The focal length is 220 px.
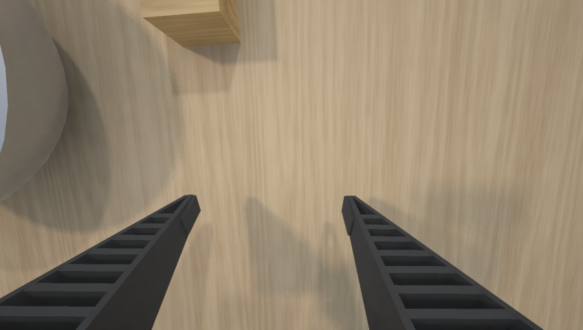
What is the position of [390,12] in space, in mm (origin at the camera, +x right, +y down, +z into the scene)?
(52, -81, 115)

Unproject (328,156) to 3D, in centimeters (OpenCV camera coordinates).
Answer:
(2.2, -0.5, 12.8)

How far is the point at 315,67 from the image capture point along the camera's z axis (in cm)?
12.1

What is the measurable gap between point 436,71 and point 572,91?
7.4 centimetres

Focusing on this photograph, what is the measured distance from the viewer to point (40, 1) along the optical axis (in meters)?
0.120

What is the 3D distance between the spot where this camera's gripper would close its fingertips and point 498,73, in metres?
0.141

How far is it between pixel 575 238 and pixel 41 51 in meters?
0.291

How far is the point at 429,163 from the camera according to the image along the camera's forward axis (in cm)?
12.7

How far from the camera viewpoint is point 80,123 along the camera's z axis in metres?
0.130

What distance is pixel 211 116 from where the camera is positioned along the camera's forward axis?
0.127m

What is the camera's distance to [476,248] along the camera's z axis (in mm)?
134

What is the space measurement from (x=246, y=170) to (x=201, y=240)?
0.181ft

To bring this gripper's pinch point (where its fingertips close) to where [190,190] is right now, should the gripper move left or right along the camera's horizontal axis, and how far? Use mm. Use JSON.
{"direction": "left", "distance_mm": 52}

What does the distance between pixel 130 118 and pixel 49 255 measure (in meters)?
0.110

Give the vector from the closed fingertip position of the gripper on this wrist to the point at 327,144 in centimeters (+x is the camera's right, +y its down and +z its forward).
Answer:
(3.1, -3.0, 2.4)

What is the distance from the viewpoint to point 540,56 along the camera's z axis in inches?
4.57

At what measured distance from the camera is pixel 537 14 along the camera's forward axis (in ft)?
0.370

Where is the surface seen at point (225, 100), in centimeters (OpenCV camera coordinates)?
(-3.8, -3.7, 12.5)

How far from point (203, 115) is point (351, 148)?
0.291ft

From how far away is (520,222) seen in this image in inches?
5.13

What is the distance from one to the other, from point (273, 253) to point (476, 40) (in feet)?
0.546
